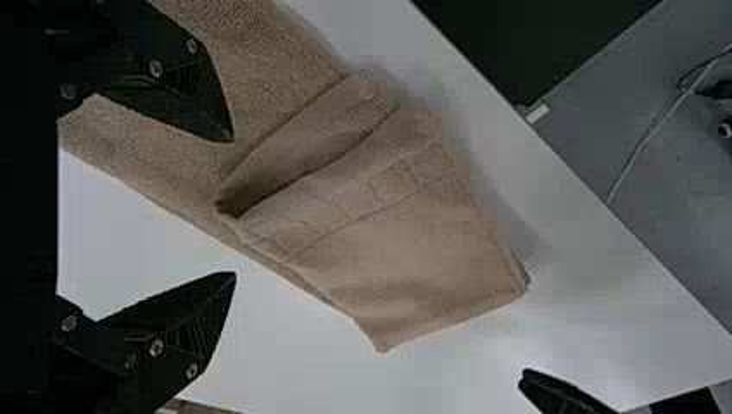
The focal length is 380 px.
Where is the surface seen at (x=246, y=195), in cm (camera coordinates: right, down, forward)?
(-9.2, -0.7, 27.4)

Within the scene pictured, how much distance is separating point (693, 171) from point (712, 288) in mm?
900

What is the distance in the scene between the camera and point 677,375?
1.886 feet

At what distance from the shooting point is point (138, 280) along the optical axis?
0.363 metres

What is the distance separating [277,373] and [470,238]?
34.9 centimetres

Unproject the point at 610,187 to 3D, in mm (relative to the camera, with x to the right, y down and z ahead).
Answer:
(875, -67, 1365)

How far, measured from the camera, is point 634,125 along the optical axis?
1.205m

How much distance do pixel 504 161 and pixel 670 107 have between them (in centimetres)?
124.1

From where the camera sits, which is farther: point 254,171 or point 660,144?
point 660,144

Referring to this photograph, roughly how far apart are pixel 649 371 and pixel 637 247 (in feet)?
1.092

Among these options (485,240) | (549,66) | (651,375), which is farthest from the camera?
(549,66)

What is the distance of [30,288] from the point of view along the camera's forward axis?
0.294ft

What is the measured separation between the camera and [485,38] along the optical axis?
2.205 feet

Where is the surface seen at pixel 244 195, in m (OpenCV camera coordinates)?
(-0.093, -0.007, 0.274)

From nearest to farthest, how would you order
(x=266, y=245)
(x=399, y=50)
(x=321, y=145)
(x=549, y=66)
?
(x=399, y=50), (x=321, y=145), (x=266, y=245), (x=549, y=66)

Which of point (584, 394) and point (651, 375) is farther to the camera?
point (651, 375)

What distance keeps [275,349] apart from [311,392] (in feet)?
0.470

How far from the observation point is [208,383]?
530 millimetres

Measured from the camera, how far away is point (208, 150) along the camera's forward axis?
10.20 inches

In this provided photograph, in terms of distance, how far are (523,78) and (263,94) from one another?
635 millimetres

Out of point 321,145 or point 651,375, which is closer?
point 321,145

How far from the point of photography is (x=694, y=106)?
1.166 m

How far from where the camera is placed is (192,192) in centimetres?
27.8
